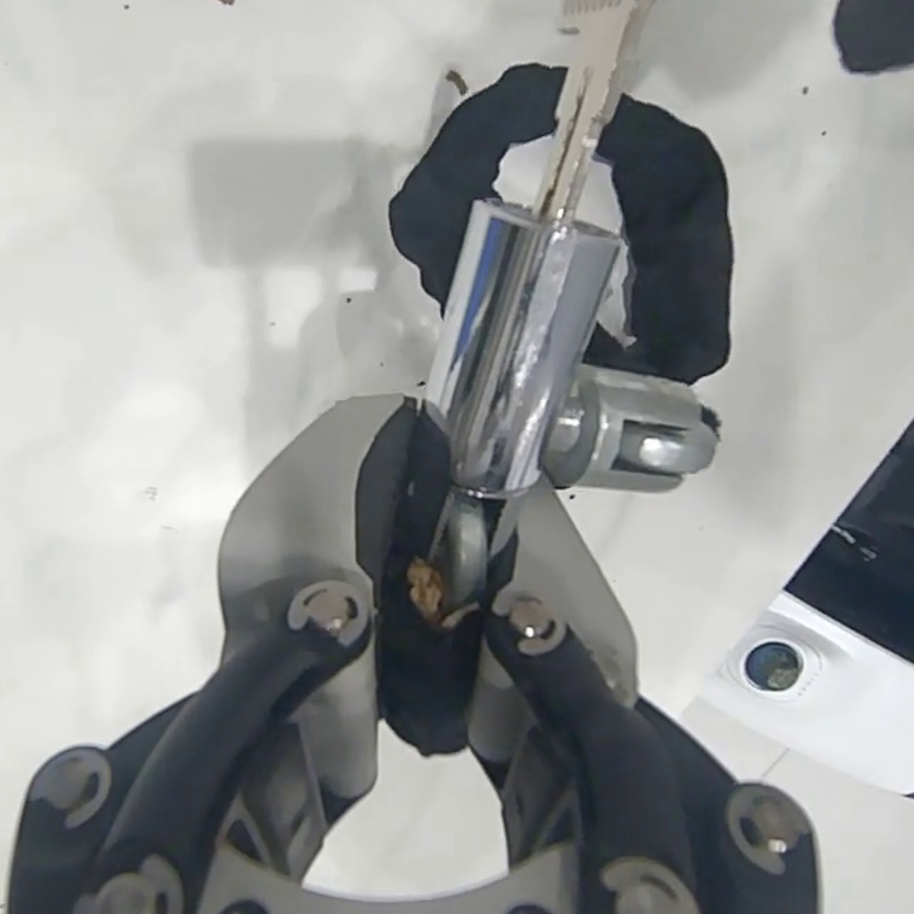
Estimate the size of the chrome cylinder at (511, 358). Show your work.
Physical size ≈ 3.5 cm
Endpoints: (476, 493), (547, 223)
Apparent size = √((547 − 476)² + (493 − 223)²) = 279 px
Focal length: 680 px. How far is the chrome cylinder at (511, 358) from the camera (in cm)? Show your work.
Distance from the camera = focal length × physical size / apparent size = 680 × 3.5 / 279 = 8.5 cm
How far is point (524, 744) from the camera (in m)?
0.08
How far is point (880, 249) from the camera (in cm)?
23.2
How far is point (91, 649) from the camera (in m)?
0.28
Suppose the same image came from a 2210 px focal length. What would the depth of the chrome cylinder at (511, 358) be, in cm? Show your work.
Distance from the camera = focal length × physical size / apparent size = 2210 × 3.5 / 279 = 27.7 cm
